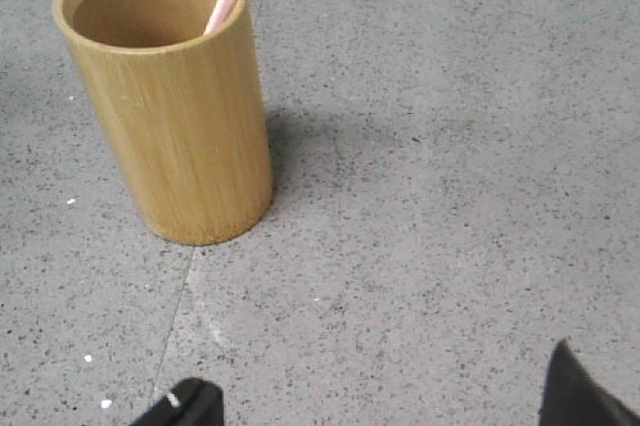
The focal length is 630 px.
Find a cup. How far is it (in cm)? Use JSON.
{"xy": [174, 93], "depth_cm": 26.9}
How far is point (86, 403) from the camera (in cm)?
30.5
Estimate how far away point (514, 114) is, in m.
0.425
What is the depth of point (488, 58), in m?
0.460
